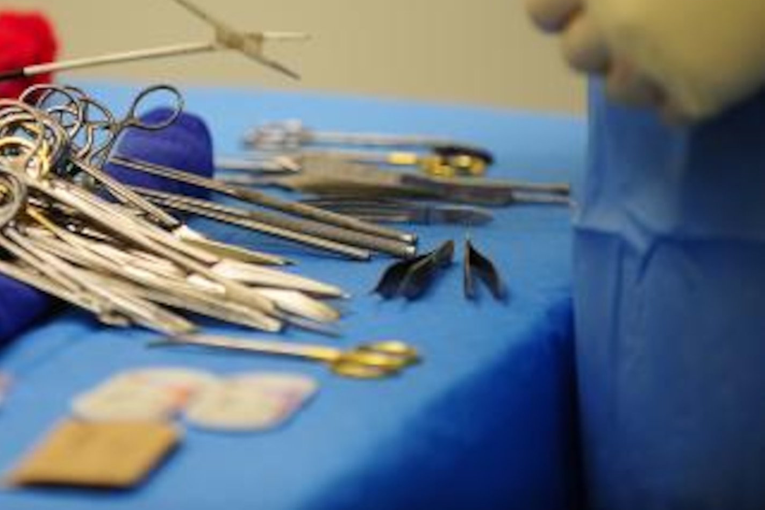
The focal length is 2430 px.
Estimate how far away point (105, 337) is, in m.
1.435
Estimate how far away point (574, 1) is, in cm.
128.2
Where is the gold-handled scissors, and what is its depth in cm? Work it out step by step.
Pixel: (323, 353)
Endpoints: (153, 340), (420, 360)
Size in the image = √((420 - 153)² + (360 - 340)²) = 268 px
True size ≈ 15.3 cm
Distance = focal length · true size / size in the image = 2430 · 15.3 / 268 = 138.7 cm
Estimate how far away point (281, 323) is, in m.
1.442
